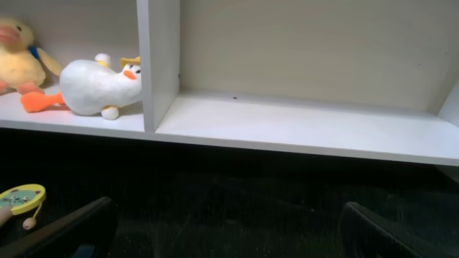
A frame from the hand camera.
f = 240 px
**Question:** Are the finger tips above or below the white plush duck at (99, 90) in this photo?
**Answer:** In the photo, the finger tips are below the white plush duck at (99, 90).

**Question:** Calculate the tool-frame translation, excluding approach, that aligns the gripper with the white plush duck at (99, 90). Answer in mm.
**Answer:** It's 171 mm to the left and 23 mm down.

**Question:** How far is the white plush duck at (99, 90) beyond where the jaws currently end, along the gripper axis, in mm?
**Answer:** Something like 215 mm.

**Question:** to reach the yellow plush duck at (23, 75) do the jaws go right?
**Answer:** No

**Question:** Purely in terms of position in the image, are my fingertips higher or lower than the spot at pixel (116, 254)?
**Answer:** In the image, the fingertips appear higher than the spot at pixel (116, 254).

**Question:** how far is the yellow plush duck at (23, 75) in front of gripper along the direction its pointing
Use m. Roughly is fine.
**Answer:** 0.28 m ahead.

